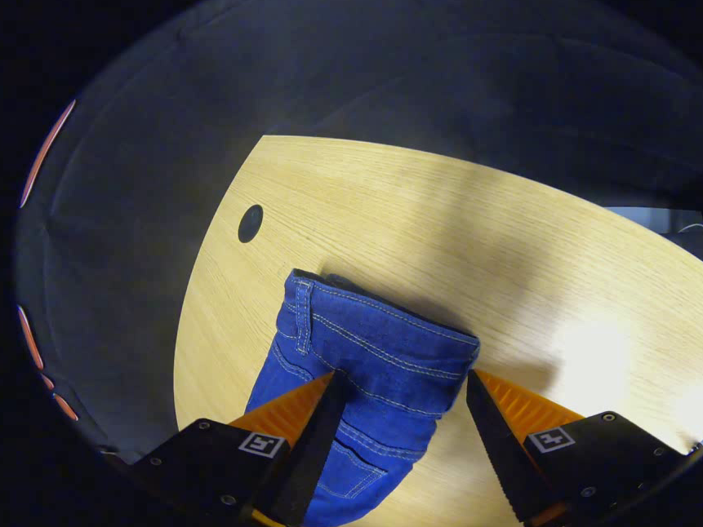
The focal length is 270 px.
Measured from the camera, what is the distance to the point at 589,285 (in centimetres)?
10.6

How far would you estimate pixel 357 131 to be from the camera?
1.502 feet

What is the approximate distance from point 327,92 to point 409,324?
46.2 cm

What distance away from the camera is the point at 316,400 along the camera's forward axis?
0.11 meters

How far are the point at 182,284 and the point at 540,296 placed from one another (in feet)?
1.72

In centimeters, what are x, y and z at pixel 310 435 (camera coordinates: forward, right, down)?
(8.1, -2.0, 7.5)

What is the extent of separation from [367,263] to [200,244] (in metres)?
0.36

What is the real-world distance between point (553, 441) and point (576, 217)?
0.486 feet

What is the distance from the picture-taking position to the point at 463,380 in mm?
127

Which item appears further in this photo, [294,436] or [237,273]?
[237,273]

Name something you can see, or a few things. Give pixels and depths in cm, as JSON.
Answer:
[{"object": "jeans", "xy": [362, 392], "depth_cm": 14.5}]

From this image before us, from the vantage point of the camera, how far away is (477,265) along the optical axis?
0.15 metres

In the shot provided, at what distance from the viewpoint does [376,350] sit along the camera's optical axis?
147 mm

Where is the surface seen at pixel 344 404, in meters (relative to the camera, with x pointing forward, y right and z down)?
(0.145, -0.008, 0.101)

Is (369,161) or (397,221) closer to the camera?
(397,221)

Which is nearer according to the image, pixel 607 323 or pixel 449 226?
pixel 607 323

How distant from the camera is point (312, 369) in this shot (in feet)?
0.58

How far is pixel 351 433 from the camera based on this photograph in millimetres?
142
